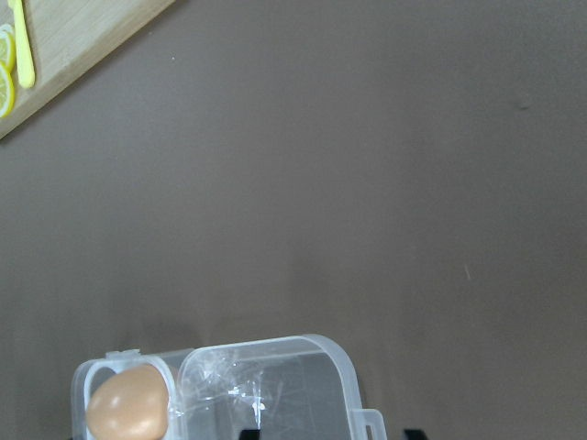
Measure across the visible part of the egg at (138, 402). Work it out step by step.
Physical span: about 4.3 cm
Endpoints: (89, 402), (168, 402)
Span in pixels = 168 - 89 = 79 px
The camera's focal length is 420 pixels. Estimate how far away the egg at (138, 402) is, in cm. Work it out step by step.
Depth = focal length * physical span / span in pixels = 420 * 4.3 / 79 = 22.9 cm
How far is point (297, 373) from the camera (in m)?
0.23
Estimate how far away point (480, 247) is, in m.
0.18
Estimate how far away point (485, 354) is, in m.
0.18
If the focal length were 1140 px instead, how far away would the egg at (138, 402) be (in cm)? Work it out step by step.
Depth = focal length * physical span / span in pixels = 1140 * 4.3 / 79 = 62.1 cm
